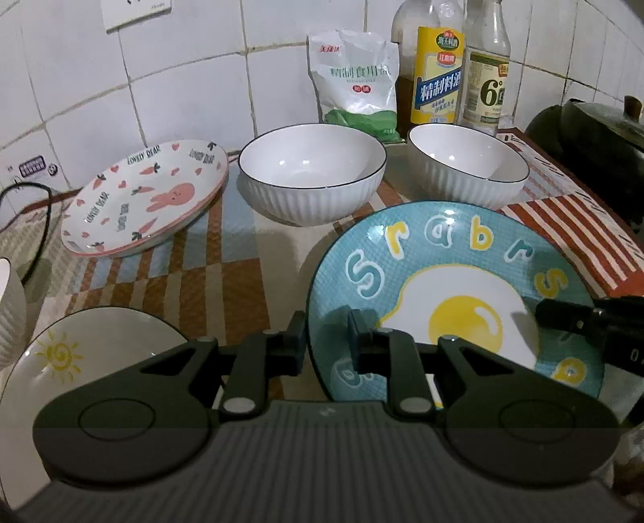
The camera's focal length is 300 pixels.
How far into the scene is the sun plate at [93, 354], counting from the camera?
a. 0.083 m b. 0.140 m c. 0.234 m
b
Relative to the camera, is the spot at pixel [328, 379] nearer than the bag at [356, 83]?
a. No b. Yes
b
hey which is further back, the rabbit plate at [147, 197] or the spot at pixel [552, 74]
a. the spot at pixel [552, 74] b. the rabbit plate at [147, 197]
a
